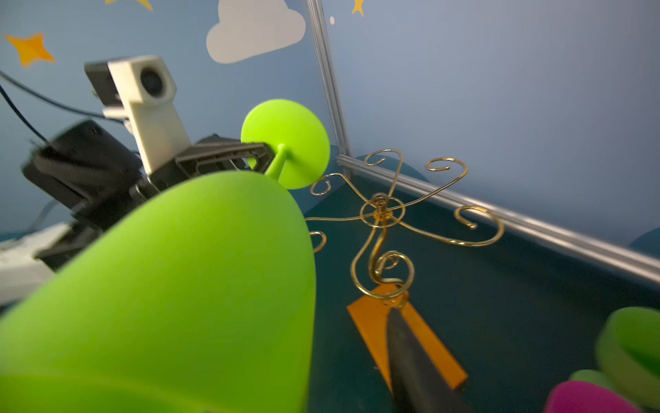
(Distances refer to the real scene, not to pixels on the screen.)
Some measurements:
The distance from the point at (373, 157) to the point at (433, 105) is 304 mm.
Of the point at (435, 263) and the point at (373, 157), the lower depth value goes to the point at (435, 263).
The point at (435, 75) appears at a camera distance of 552 mm.
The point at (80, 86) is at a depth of 479 mm.
